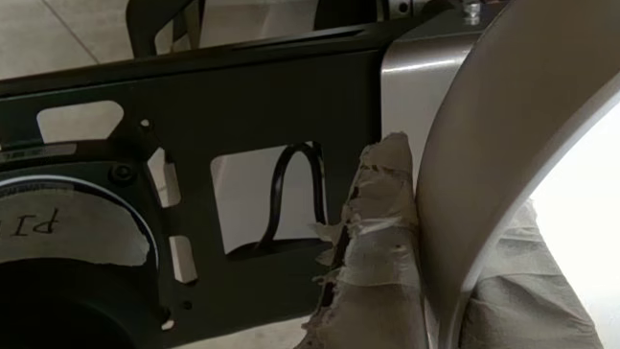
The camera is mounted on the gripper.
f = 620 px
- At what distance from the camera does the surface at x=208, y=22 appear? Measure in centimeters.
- 48.9 cm
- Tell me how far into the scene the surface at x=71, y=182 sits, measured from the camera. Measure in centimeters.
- 26.6 cm
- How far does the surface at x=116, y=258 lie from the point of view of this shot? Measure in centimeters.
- 23.5 cm
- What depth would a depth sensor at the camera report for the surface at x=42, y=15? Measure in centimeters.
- 67.8 cm
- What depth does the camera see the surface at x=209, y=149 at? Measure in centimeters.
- 29.9 cm
